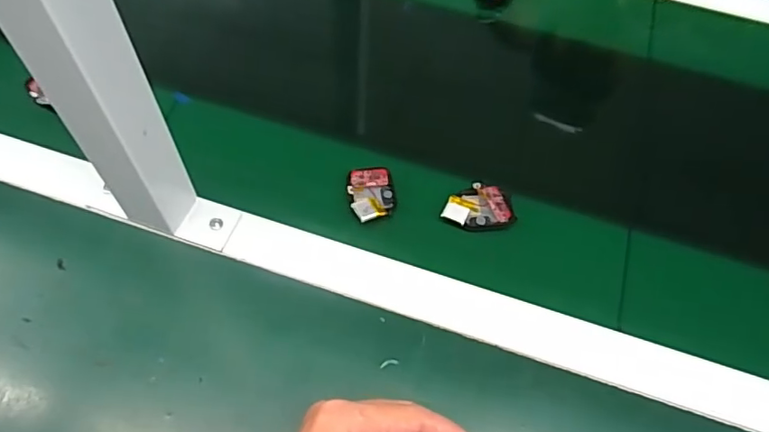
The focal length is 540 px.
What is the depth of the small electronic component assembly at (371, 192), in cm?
44.2
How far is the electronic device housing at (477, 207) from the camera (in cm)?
44.2
